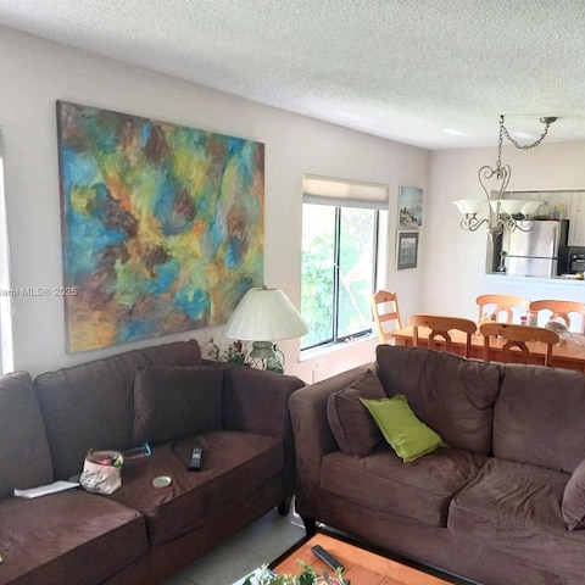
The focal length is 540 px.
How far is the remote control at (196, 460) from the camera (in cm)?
248.2
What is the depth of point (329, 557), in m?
1.859
